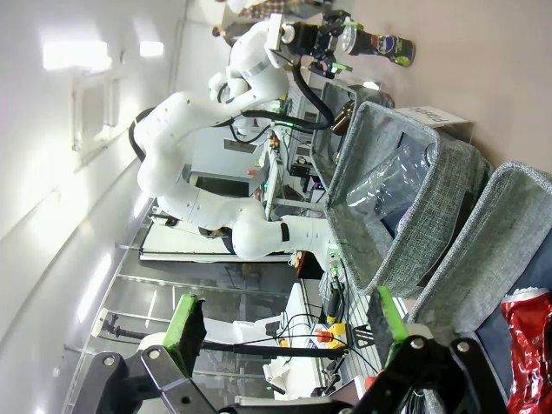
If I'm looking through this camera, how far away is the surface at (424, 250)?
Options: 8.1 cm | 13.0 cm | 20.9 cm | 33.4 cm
33.4 cm
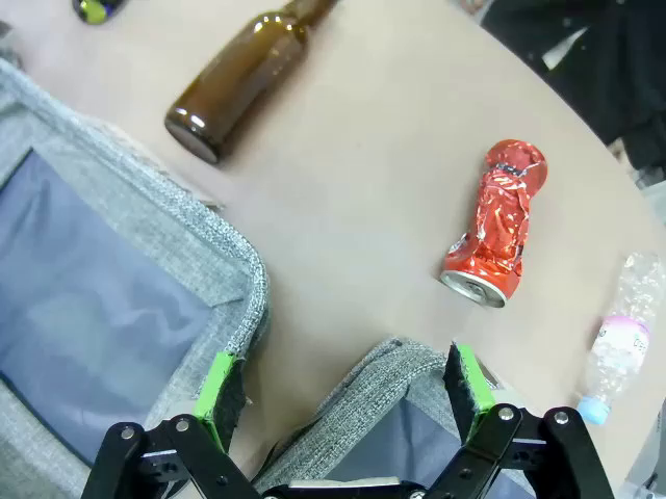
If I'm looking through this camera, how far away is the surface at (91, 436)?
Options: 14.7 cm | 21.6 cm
21.6 cm
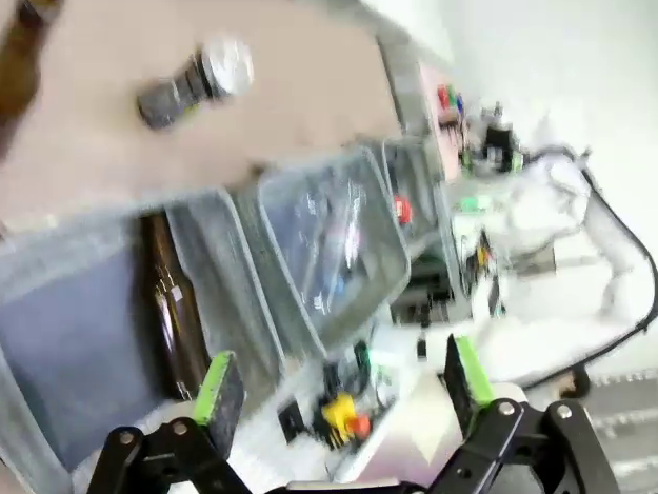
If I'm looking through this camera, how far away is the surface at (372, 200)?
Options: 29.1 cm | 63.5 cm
63.5 cm
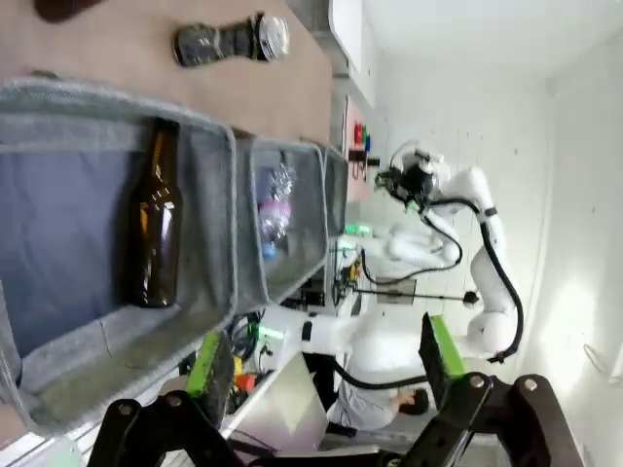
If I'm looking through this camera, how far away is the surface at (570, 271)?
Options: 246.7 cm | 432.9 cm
246.7 cm
